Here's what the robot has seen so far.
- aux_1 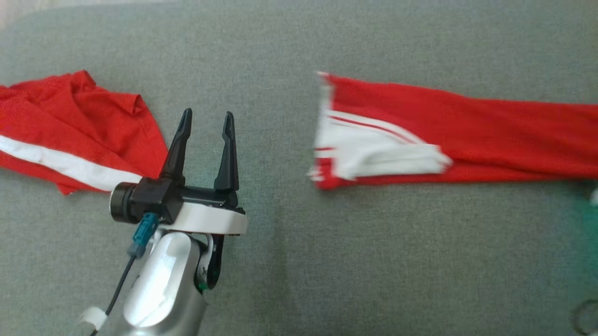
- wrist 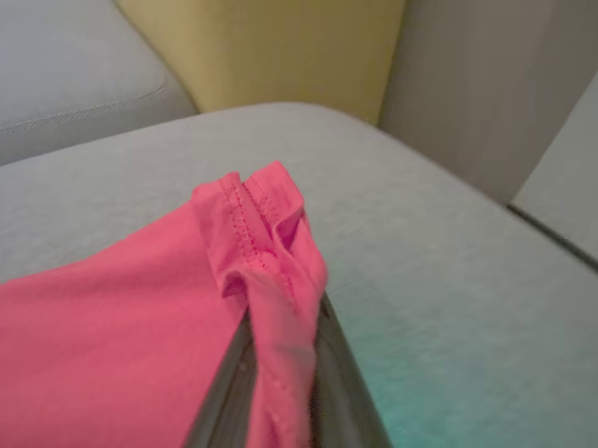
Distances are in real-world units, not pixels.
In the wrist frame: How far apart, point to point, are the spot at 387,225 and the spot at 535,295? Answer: Approximately 8.1 cm
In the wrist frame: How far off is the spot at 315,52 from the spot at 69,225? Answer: Approximately 37.8 cm
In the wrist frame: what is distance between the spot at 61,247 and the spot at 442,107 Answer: Approximately 52.2 cm
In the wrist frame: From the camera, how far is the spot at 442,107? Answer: Approximately 49.5 cm
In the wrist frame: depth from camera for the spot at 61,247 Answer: Approximately 15.7 cm
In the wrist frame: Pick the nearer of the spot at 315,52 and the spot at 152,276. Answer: The spot at 152,276
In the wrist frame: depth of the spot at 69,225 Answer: Approximately 17.0 cm
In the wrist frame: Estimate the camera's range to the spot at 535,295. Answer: Approximately 15.2 cm
